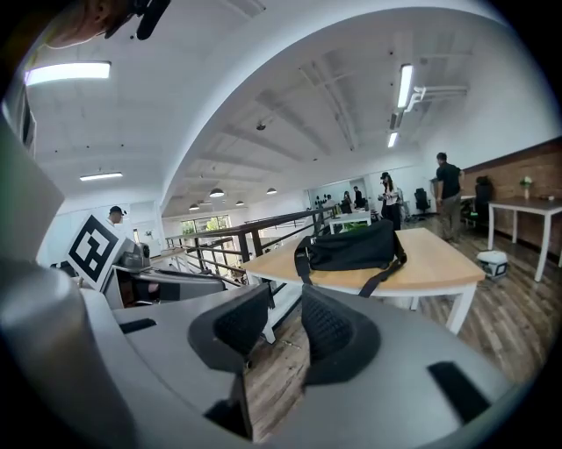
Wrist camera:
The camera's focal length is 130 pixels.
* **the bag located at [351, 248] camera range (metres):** 0.54
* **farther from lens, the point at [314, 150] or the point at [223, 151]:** point at [314, 150]
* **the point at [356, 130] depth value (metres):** 3.75
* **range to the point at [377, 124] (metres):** 3.29
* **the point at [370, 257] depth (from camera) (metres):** 0.47
